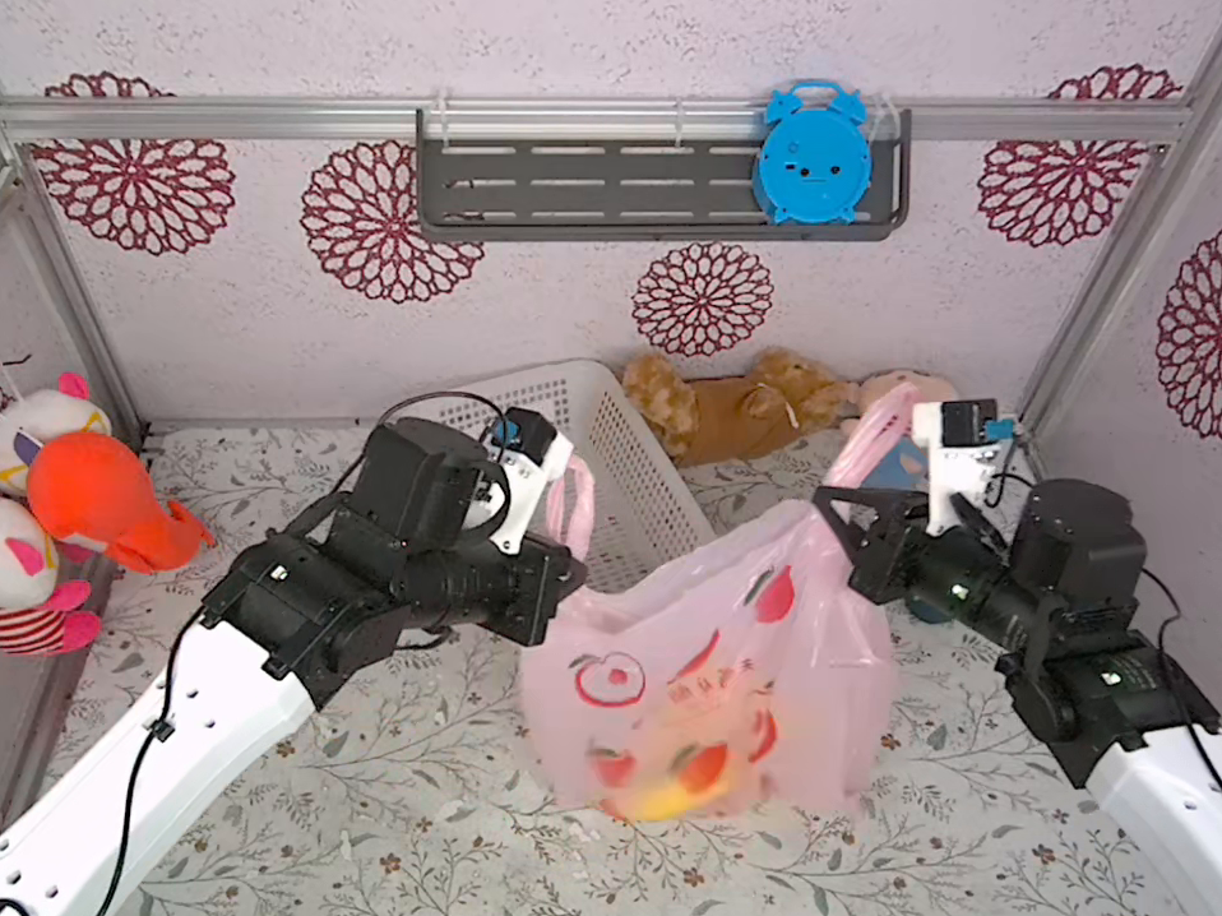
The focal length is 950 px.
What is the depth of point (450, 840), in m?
0.898
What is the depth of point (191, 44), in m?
0.904
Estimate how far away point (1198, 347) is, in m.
0.983
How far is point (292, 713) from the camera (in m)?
0.482
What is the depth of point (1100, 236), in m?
1.074
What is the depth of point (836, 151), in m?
0.913
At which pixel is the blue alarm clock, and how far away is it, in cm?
(814, 167), 91.6 cm
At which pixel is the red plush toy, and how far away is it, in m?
(105, 493), 0.888 m
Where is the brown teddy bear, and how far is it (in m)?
(786, 394), 1.136 m
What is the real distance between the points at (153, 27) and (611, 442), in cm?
63.9
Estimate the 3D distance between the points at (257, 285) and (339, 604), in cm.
74.8
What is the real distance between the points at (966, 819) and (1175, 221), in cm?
67.0
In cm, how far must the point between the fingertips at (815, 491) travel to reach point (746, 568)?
7.9
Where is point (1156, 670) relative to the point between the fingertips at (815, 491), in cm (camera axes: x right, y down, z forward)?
14.1, 10.7, -18.9
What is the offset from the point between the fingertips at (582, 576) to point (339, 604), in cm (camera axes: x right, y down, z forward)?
-13.2, -0.1, -22.9
